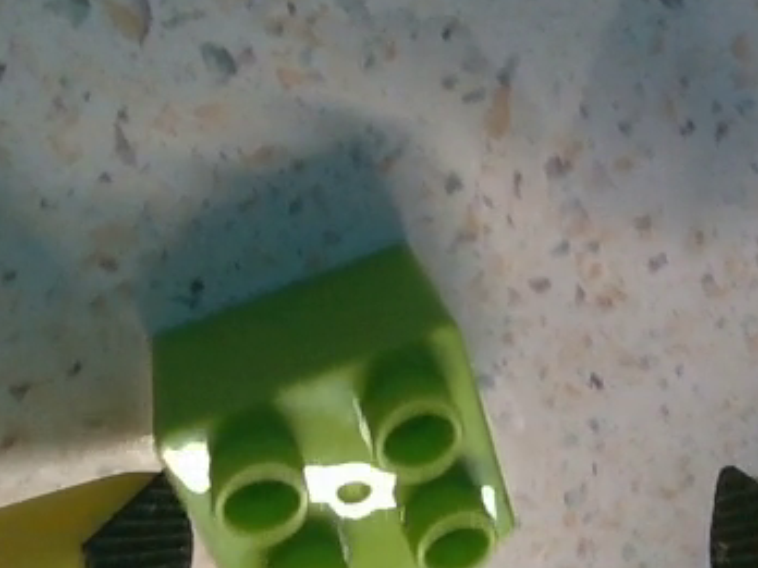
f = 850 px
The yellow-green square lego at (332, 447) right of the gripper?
Nope

